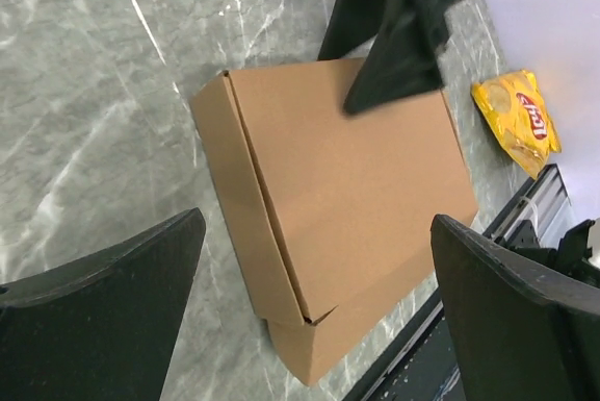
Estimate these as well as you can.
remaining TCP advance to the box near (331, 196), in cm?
10.2
